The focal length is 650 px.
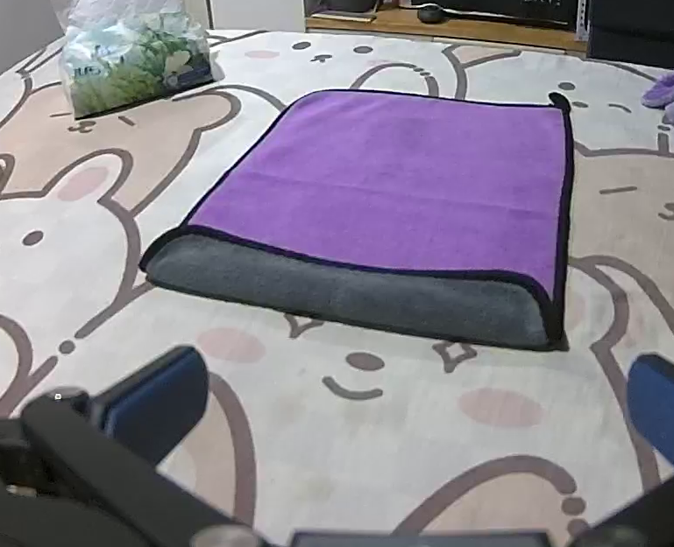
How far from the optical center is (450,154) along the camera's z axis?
574mm

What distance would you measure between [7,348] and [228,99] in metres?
0.39

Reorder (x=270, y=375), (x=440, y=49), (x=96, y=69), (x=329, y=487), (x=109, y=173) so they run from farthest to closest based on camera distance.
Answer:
(x=440, y=49) → (x=96, y=69) → (x=109, y=173) → (x=270, y=375) → (x=329, y=487)

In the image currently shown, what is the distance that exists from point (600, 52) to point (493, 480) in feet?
3.96

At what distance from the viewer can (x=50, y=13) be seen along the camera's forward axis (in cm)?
126.7

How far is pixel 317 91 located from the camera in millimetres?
693

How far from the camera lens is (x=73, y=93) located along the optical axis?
0.68 metres

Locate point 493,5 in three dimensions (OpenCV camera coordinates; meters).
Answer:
(0.551, -0.965, 2.163)

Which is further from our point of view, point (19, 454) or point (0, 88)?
point (0, 88)

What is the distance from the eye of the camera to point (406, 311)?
1.364 feet

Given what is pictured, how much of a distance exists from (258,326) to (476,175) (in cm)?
23.6

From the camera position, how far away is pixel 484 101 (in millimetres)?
653

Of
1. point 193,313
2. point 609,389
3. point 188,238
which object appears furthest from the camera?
point 188,238

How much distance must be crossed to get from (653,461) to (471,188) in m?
0.28

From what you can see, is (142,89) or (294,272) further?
(142,89)

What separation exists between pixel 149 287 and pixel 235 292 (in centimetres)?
7.3

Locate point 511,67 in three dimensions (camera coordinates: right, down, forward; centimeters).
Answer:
(20.3, -24.2, 72.2)

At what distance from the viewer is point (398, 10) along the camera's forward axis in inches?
92.44

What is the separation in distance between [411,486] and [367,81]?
19.98 inches

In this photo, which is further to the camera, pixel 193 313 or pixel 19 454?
pixel 193 313

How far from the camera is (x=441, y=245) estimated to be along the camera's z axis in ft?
1.56

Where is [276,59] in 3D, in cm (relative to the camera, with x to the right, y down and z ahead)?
(-8.0, -26.6, 78.9)

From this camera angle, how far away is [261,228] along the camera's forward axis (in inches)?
19.97
